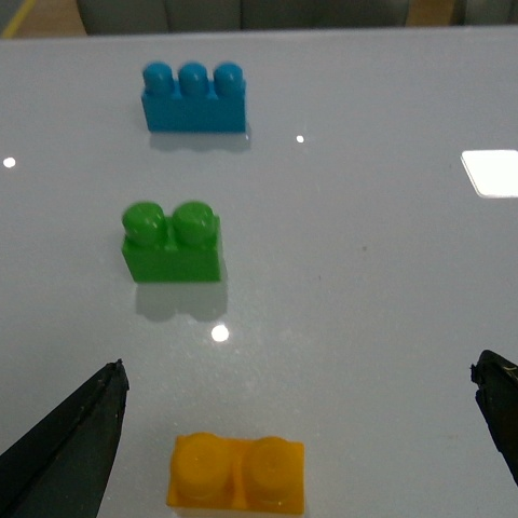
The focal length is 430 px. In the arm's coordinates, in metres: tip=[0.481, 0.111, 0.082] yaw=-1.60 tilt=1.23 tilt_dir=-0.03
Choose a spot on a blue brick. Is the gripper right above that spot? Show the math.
Blue brick: at (193, 97)
Where the gripper would land: (263, 476)
Gap right in the picture ≈ -0.059 m
Gap up in the picture ≈ 0.321 m
Picture right, in the arm's axes = (cos(yaw), sin(yaw)) = (cos(-1.60), sin(-1.60)) = (-0.029, -1.000)
Picture up, in the arm's axes = (-sin(yaw), cos(yaw)) = (1.000, -0.029)
Move = gap right * picture right + gap up * picture up = -0.059 * (-0.029, -1.000) + 0.321 * (1.000, -0.029) = (0.323, 0.050) m
Target = tip + move = (0.481, 0.111) + (0.323, 0.050) = (0.804, 0.161) m
Distance to move = sqrt(0.323^2 + 0.050^2) = 0.327 m
Lined up (within 0.02 m)? 0.327 >= 0.02, so no
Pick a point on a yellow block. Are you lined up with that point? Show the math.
Yellow block: at (237, 473)
Where the gripper would land: (263, 476)
Gap right in the picture ≈ -0.011 m
Gap up in the picture ≈ 0.003 m
Picture right, in the arm's axes = (cos(yaw), sin(yaw)) = (cos(-1.60), sin(-1.60)) = (-0.029, -1.000)
Picture up, in the arm's axes = (-sin(yaw), cos(yaw)) = (1.000, -0.029)
Move = gap right * picture right + gap up * picture up = -0.011 * (-0.029, -1.000) + 0.003 * (1.000, -0.029) = (0.003, 0.011) m
Target = tip + move = (0.481, 0.111) + (0.003, 0.011) = (0.484, 0.122) m
Distance to move = sqrt(0.003^2 + 0.011^2) = 0.011 m
Lined up (within 0.02 m)? 0.011 < 0.02, so yes
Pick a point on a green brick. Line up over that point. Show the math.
Green brick: at (172, 244)
Where the gripper would land: (263, 476)
Gap right in the picture ≈ -0.058 m
Gap up in the picture ≈ 0.144 m
Picture right, in the arm's axes = (cos(yaw), sin(yaw)) = (cos(-1.60), sin(-1.60)) = (-0.029, -1.000)
Picture up, in the arm's axes = (-sin(yaw), cos(yaw)) = (1.000, -0.029)
Move = gap right * picture right + gap up * picture up = -0.058 * (-0.029, -1.000) + 0.144 * (1.000, -0.029) = (0.146, 0.054) m
Target = tip + move = (0.481, 0.111) + (0.146, 0.054) = (0.627, 0.165) m
Distance to move = sqrt(0.146^2 + 0.054^2) = 0.156 m
Lined up before moving (within 0.02 m)? 0.156 >= 0.02, so no
